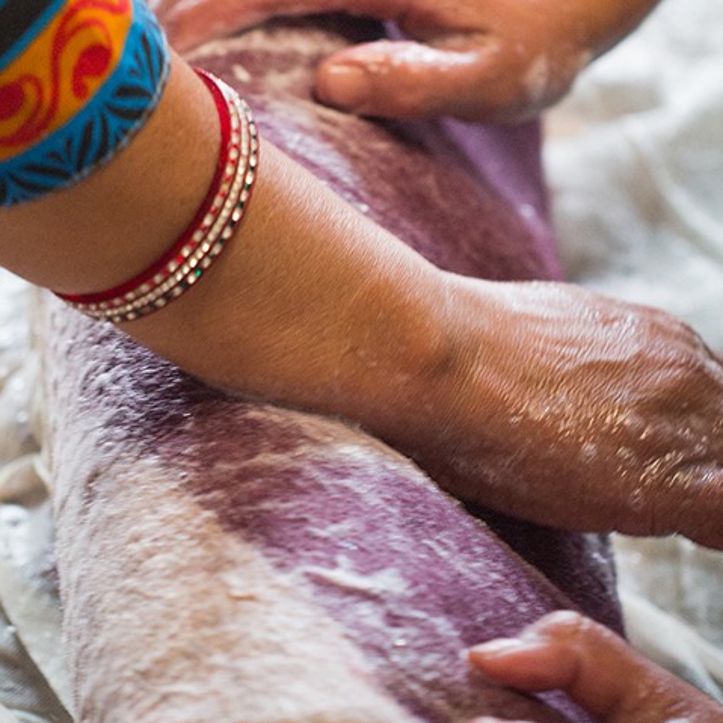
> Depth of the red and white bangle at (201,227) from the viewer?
That's 61.1 centimeters.
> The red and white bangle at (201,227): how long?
close to 7.5 centimeters
